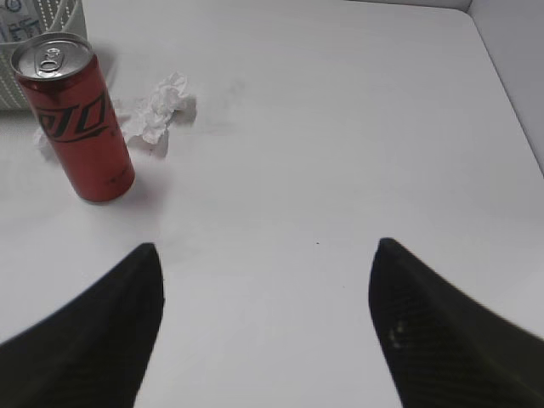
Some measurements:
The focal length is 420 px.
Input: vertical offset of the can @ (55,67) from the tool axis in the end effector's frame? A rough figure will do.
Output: Move the gripper 3 cm up.
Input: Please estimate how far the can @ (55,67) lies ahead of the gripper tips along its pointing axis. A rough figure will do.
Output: Roughly 20 cm ahead of the tips.
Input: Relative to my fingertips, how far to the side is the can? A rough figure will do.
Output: Around 14 cm left.
